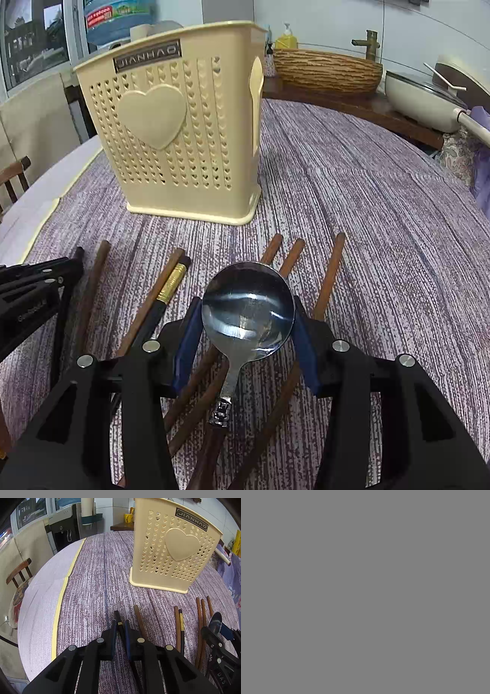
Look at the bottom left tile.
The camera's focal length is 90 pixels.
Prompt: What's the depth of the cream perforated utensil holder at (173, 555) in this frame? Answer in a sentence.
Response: The camera is separated from the cream perforated utensil holder at (173, 555) by 0.106 m.

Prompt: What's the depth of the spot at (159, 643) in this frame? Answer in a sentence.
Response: The camera is separated from the spot at (159, 643) by 0.112 m.

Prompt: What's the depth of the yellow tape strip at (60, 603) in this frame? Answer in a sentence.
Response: The camera is separated from the yellow tape strip at (60, 603) by 0.146 m.

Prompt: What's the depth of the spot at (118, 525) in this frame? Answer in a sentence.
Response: The camera is separated from the spot at (118, 525) by 0.572 m.

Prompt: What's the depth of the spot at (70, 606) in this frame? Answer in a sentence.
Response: The camera is separated from the spot at (70, 606) by 0.144 m.

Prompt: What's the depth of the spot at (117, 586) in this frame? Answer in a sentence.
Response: The camera is separated from the spot at (117, 586) by 0.171 m.

